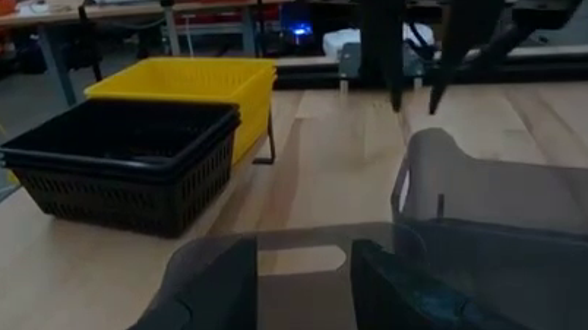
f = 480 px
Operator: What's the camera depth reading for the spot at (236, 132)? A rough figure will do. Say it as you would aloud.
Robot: Four hundred twelve millimetres
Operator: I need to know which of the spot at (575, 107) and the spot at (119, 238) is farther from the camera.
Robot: The spot at (575, 107)
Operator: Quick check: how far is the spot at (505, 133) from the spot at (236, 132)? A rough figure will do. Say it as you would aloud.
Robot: Three hundred thirty-three millimetres
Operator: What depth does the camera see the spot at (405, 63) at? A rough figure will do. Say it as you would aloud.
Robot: Seven hundred forty-seven millimetres
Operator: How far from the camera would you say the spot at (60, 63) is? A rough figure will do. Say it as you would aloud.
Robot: Three thousand forty millimetres
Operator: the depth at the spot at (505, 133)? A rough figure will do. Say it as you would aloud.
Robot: Five hundred sixty-five millimetres
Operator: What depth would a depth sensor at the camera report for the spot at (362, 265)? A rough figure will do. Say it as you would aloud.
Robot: Ninety-seven millimetres
